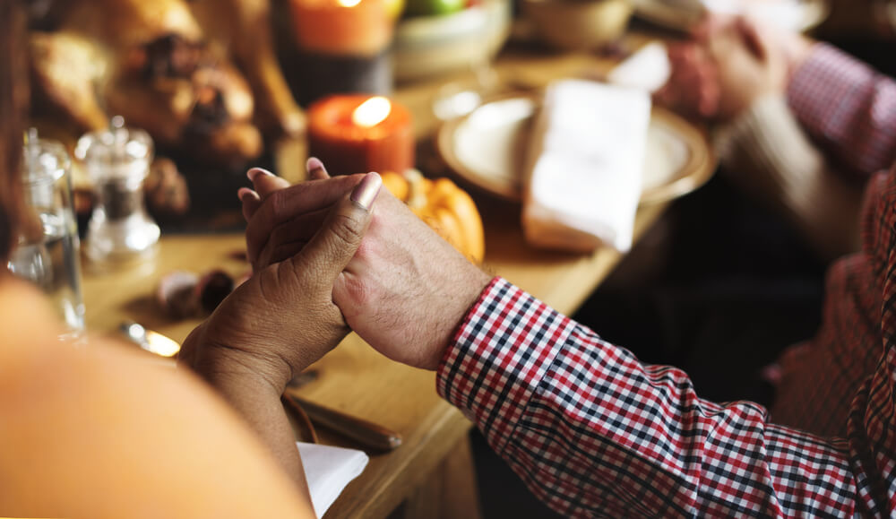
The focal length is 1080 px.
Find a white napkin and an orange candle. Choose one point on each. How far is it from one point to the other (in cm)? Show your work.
White napkin: at (585, 166), depth ≈ 86.4 cm
Orange candle: at (361, 134), depth ≈ 84.8 cm
Difference in the image plane ≈ 17.9 cm
Depth difference = 86.4 − 84.8 = 1.6 cm
Total distance = √(difference in the image plane² + depth difference²) = √(17.9² + 1.6²) = 18.0 cm
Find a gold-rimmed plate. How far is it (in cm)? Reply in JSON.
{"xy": [509, 134], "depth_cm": 96.6}
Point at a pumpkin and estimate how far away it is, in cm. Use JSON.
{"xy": [442, 210], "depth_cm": 79.8}
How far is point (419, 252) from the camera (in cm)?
67.7
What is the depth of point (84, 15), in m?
0.887
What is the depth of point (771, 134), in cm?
109.2
